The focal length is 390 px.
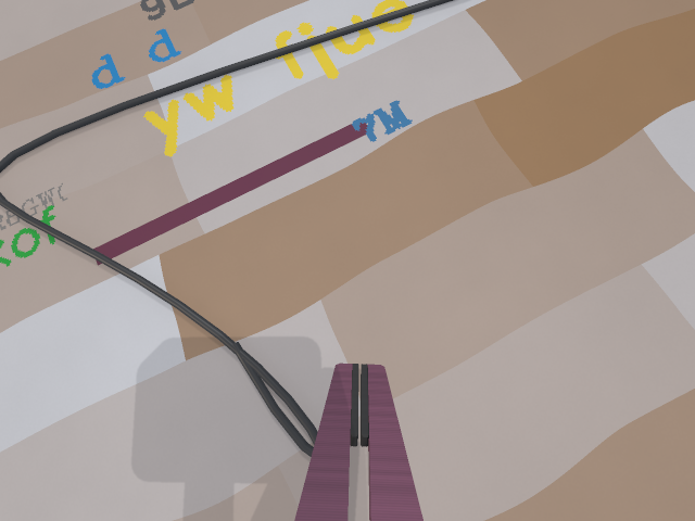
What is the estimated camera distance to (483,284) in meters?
0.144

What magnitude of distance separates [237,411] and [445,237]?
3.94 inches

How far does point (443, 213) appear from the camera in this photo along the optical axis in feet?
0.500

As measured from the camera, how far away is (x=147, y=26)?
0.187 metres

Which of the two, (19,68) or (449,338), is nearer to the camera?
(449,338)

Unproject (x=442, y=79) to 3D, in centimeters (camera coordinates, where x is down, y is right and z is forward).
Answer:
(-7.8, 4.1, 16.8)

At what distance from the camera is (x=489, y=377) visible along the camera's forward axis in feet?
0.445

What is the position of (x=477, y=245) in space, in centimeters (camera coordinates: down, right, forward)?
(-0.6, 4.9, 14.8)

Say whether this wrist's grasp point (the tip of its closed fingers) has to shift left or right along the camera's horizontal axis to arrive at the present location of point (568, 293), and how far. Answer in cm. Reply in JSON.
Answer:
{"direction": "right", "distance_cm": 7.6}

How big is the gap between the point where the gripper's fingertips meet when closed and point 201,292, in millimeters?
72

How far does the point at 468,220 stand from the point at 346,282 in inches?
2.08

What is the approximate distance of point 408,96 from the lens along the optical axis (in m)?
0.167

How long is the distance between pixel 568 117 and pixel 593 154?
0.019 metres

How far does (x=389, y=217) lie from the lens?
153mm

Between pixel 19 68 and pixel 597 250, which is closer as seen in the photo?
pixel 597 250

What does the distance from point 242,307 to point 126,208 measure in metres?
0.067

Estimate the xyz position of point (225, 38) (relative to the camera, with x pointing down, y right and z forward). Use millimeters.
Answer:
(-104, -57, 182)

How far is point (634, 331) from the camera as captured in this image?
0.447 feet

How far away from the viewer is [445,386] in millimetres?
136

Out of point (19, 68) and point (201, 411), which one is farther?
point (19, 68)

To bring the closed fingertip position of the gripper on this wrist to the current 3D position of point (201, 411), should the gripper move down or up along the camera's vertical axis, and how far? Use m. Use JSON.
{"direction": "down", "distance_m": 0.022}

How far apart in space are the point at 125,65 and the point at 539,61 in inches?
7.36

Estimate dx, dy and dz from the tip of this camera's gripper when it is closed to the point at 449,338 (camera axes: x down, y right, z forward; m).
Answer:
(-0.005, 0.033, 0.023)

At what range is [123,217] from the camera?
16.1 cm

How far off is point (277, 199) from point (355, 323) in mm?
60
